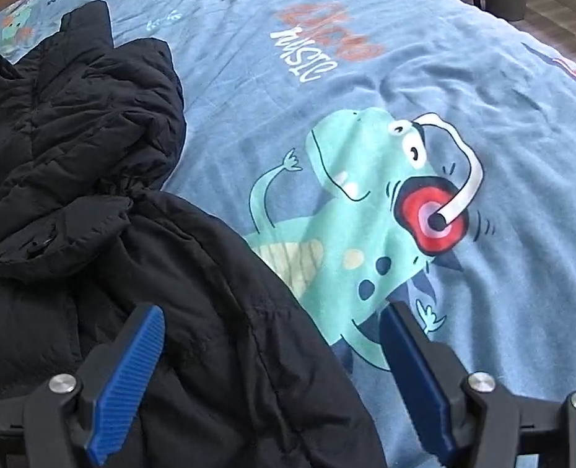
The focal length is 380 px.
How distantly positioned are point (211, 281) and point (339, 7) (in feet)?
1.53

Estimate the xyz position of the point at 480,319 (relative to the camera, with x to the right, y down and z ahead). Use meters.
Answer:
(0.130, 0.059, 0.229)

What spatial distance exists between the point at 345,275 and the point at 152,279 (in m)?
0.13

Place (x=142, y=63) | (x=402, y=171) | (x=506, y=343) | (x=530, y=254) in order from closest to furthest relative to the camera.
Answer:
(x=506, y=343), (x=530, y=254), (x=402, y=171), (x=142, y=63)

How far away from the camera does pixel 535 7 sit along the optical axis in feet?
4.20

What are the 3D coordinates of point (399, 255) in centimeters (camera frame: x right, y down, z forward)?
(8.1, 1.6, 26.9)

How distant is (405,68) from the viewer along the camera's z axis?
0.37 meters

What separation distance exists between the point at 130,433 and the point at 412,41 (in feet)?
1.58

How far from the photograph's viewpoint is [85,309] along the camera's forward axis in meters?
0.24

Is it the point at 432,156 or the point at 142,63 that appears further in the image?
the point at 142,63

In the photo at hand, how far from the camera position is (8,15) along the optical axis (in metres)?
1.10

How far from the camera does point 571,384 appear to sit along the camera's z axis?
18.4cm

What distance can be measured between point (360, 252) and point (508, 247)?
0.372 ft

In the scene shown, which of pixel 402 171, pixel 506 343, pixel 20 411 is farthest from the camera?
pixel 402 171

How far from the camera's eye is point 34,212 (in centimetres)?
29.4

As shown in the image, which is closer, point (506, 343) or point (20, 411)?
point (20, 411)

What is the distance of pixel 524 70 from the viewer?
334mm

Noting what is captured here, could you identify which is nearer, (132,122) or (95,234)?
(95,234)

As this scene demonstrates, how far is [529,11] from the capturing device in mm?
1263

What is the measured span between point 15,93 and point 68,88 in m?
0.28

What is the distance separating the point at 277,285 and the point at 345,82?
24.5 centimetres

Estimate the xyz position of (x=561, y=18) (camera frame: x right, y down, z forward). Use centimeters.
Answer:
(127.4, -94.6, 119.3)

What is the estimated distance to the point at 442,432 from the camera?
2.62 inches
